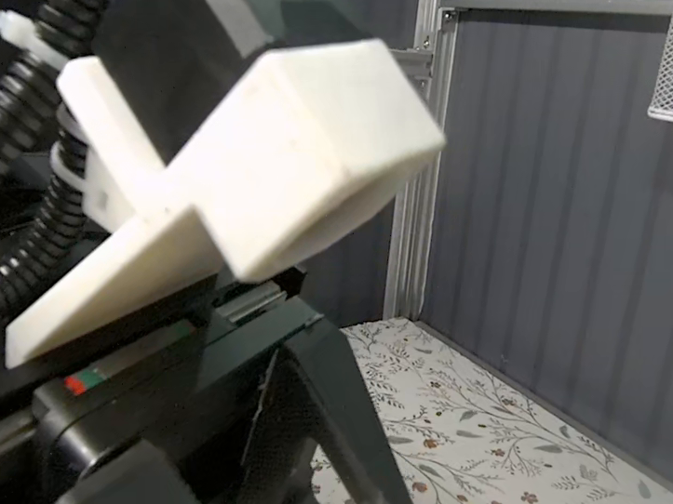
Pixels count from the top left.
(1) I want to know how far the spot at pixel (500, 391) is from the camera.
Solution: It's roughly 79.6 centimeters from the lens.
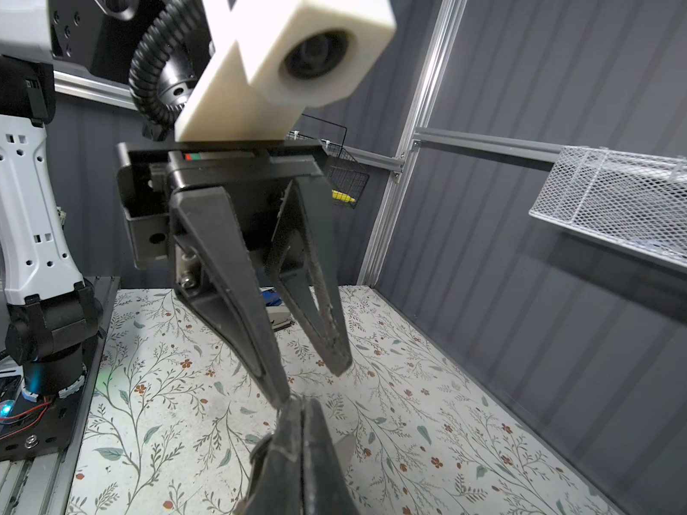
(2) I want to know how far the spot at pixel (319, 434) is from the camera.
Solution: It's roughly 7.7 centimeters from the lens.
